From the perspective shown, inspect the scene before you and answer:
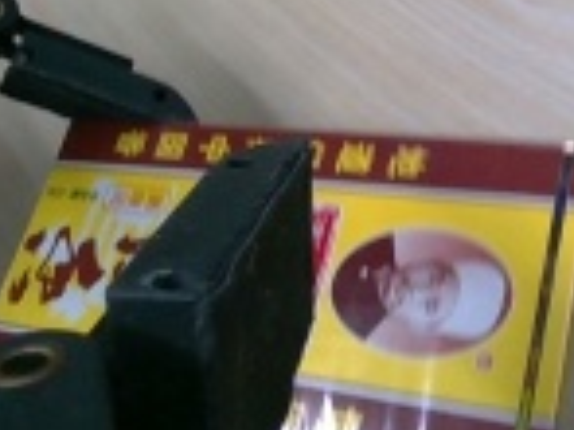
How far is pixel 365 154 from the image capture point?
0.530 feet

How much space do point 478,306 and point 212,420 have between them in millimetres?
80

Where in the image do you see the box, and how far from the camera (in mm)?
(423, 267), 149 mm

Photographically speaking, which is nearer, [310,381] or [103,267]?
[310,381]

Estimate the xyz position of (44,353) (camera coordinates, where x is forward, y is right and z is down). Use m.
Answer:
(0.073, -0.018, 0.011)

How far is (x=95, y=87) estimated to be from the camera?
187 millimetres

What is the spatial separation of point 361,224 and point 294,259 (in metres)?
0.07

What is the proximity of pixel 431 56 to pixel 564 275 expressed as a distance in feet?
0.28

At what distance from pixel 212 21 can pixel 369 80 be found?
0.06 meters

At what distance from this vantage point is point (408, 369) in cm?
14.6

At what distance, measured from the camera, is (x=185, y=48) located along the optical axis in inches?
9.79

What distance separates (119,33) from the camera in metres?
0.26

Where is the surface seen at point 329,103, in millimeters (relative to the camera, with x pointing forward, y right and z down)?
(216, 11, -28)

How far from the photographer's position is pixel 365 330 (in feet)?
0.49

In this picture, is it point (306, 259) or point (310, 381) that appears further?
point (310, 381)

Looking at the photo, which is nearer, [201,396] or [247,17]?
[201,396]

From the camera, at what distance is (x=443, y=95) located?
0.659 feet

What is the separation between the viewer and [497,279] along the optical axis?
5.61 inches
